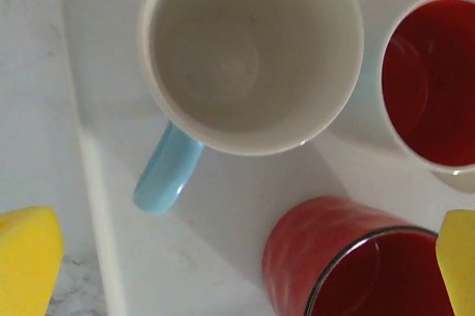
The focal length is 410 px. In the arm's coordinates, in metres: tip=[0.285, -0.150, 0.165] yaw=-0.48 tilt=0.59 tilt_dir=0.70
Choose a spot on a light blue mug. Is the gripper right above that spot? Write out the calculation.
Light blue mug: pixel (252, 38)
Going straight down, the gripper lands at: (188, 159)
Offset right in the image ≈ 0.035 m
Offset up in the image ≈ 0.071 m
Image right, in the arm's axes = (cos(yaw), sin(yaw)) = (cos(-0.48), sin(-0.48)) = (0.887, -0.462)
Image up, in the arm's axes = (-sin(yaw), cos(yaw)) = (0.462, 0.887)
Move = offset right × image right + offset up × image up = 0.035 × (0.887, -0.462) + 0.071 × (0.462, 0.887) = (0.064, 0.047) m
Target = tip + move = (0.285, -0.150) + (0.064, 0.047) = (0.349, -0.103) m
Length of the move = √(0.064² + 0.047²) = 0.079 m
Lined up (within 0.02 m)? 0.079 ≥ 0.02, so no
